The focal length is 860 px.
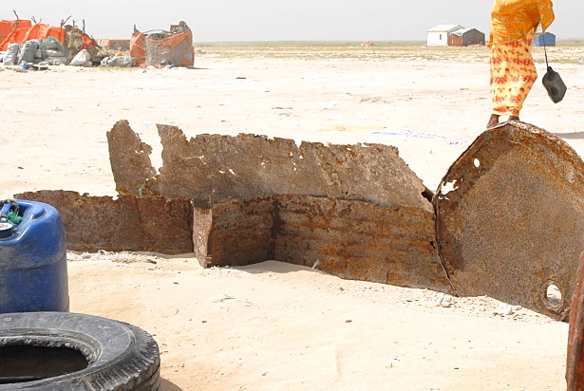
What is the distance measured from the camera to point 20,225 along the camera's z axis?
12.5 ft

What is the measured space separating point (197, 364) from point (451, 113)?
9682 mm

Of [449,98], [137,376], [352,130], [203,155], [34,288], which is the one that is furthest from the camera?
[449,98]

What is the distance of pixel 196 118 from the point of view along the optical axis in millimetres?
12854

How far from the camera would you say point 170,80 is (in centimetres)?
2171

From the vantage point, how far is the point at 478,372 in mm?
3509

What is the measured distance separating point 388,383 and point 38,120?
993 cm

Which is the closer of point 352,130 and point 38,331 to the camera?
point 38,331

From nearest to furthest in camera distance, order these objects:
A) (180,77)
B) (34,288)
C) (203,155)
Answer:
1. (34,288)
2. (203,155)
3. (180,77)

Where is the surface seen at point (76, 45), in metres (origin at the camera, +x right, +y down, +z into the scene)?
(-7.33, -5.12, 29.09)

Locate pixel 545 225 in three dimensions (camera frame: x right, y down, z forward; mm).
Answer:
(1303, 153, 4396)

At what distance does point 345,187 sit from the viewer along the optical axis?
5.09m

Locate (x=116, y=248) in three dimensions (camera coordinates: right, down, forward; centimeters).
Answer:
(-113, 34, 555)

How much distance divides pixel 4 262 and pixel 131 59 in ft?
84.2

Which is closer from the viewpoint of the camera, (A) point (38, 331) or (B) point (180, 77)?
(A) point (38, 331)

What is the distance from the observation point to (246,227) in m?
5.25

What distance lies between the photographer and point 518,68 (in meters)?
9.32

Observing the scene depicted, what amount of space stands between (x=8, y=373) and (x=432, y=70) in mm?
23447

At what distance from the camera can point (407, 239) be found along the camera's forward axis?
15.9ft

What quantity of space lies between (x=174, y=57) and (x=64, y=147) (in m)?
19.2

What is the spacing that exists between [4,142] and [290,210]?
561 centimetres

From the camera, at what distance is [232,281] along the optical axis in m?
4.90
